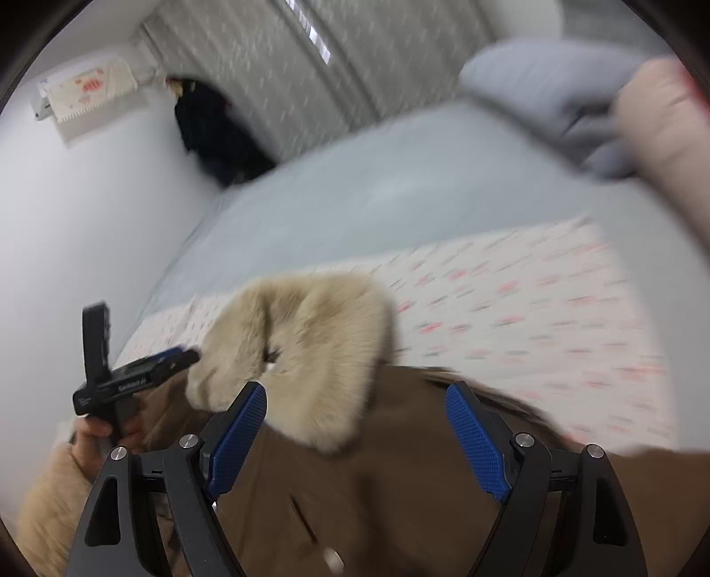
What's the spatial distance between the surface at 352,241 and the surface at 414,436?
approximately 33.7 centimeters
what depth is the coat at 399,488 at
approximately 15.8 centimeters
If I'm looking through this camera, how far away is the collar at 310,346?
approximately 25.8 centimeters
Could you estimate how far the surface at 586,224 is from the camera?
approximately 25.4 centimeters
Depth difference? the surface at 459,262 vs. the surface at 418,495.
approximately 16.2 centimeters
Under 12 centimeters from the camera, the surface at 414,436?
no
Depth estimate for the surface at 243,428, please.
approximately 8.7 centimeters
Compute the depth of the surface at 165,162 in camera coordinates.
approximately 147.7 centimeters
